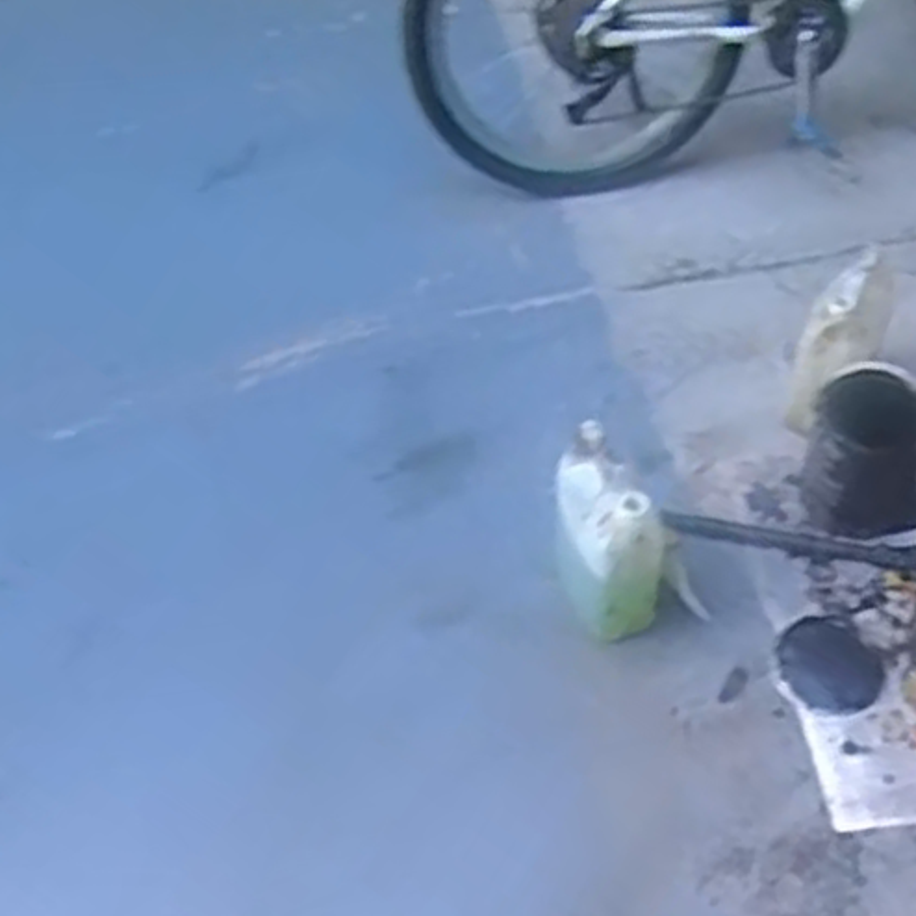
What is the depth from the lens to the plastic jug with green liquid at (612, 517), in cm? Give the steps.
Edges: (597, 421), (603, 641)
True size parallel to the image plane: about 30.1 cm
Size in pixels = sqrt((603 - 597)^2 + (641 - 421)^2) = 220 px
Focal length: about 1250 px
Distance = focal length * true size / size in pixels = 1250 * 30.1 / 220 = 171.0 cm
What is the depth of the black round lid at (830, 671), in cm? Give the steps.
Edges: (776, 664), (884, 664)
True size parallel to the image plane: about 15.0 cm
Size in pixels = 884 - 776 = 108 px
Distance = focal length * true size / size in pixels = 1250 * 15.0 / 108 = 173.6 cm
